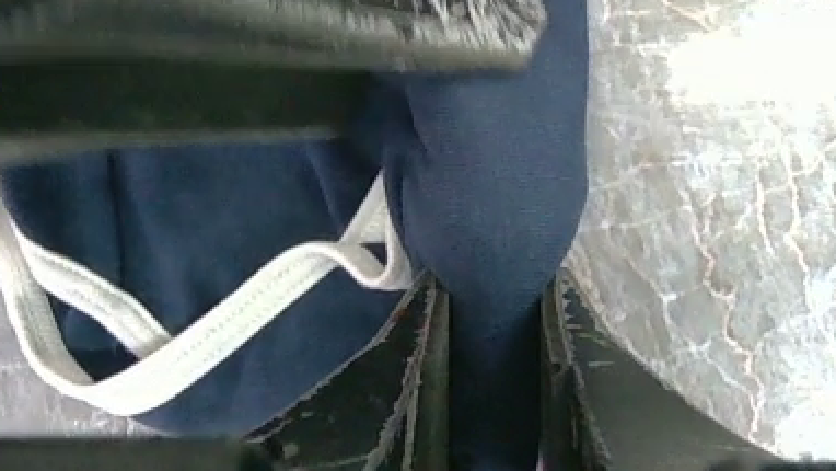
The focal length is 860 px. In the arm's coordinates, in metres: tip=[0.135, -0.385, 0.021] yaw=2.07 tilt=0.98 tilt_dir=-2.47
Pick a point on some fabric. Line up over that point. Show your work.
Fabric: pixel (480, 156)
Going straight down, the gripper lands at: (495, 291)
Offset right in the image ~ 0.005 m
Offset up in the image ~ 0.021 m
Image right, in the arm's axes = (cos(yaw), sin(yaw)) = (cos(2.07), sin(2.07)) = (-0.479, 0.878)
Image up, in the arm's axes = (-sin(yaw), cos(yaw)) = (-0.878, -0.479)
Move = offset right * image right + offset up * image up = 0.005 * (-0.479, 0.878) + 0.021 * (-0.878, -0.479) = (-0.021, -0.006) m
Target = tip + move = (0.135, -0.385) + (-0.021, -0.006) = (0.114, -0.391) m
Distance to move = sqrt((-0.021)**2 + (-0.006)**2) = 0.022 m
Lined up before the move (within 0.02 m)? 0.022 >= 0.02, so no
